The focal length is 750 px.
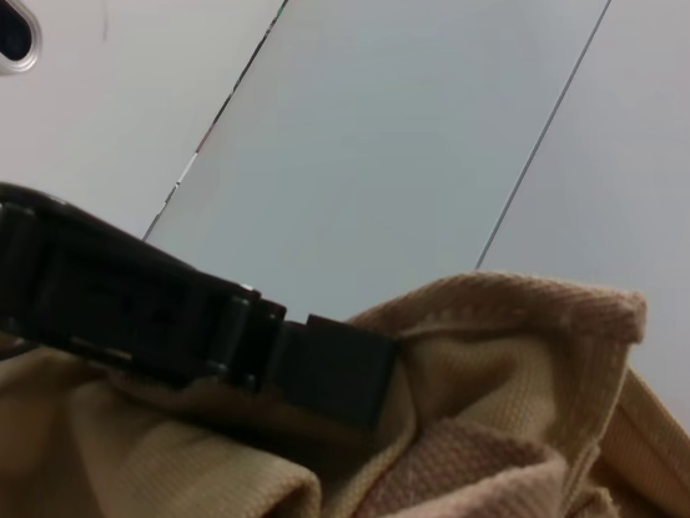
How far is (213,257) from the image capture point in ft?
2.561

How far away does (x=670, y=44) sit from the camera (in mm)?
624

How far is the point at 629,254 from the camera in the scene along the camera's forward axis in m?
0.572

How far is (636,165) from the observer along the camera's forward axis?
1.960 feet

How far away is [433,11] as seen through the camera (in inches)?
29.84

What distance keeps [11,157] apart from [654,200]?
59.5 cm

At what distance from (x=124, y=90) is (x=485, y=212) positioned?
1.382 ft

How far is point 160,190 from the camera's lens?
34.40 inches

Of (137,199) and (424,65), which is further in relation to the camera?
(137,199)

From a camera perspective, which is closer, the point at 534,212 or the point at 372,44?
the point at 534,212

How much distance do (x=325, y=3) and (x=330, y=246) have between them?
305 millimetres

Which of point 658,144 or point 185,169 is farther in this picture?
point 185,169

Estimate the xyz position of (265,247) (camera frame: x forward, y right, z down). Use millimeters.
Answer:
(750, -79, -11)

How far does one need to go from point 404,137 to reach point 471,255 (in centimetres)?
14.8

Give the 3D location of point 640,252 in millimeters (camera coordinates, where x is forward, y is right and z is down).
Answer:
(568, 223, -5)

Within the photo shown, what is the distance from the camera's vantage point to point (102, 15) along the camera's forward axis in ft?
2.561

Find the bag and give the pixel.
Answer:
(494,337)

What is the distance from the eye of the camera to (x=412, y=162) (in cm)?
70.0
